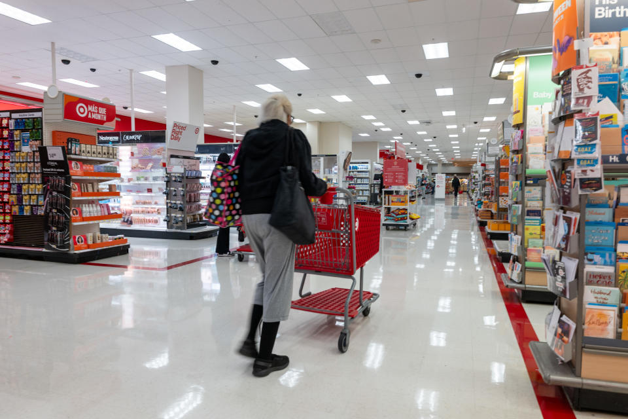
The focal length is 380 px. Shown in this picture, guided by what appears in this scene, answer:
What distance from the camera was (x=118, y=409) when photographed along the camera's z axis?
1952 millimetres

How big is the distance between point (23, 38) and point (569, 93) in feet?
32.2

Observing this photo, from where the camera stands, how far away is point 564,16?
6.98ft

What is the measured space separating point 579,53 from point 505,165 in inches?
244

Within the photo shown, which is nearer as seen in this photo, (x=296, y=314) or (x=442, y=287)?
(x=296, y=314)

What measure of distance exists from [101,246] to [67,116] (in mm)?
2049

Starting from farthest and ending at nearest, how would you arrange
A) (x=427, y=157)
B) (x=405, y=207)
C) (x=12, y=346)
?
(x=427, y=157)
(x=405, y=207)
(x=12, y=346)

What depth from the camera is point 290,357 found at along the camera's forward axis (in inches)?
102

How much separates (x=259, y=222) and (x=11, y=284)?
4001mm

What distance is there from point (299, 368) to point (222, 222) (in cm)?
104

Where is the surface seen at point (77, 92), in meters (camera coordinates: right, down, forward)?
(-7.99, -3.94, 12.91)

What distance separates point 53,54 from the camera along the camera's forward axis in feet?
27.0

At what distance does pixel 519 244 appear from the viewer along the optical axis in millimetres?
3961

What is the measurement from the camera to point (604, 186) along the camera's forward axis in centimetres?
196

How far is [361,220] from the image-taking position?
117 inches

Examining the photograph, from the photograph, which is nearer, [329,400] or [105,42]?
[329,400]

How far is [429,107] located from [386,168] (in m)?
5.26

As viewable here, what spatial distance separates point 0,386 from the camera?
218cm

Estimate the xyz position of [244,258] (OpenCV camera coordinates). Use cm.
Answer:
(-108, 76, 594)

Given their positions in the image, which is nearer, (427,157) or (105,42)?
(105,42)

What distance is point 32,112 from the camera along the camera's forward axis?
5.91 meters

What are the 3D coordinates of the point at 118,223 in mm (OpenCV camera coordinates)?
(-4685, 336, 9141)

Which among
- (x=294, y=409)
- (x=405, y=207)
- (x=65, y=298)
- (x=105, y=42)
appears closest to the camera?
(x=294, y=409)
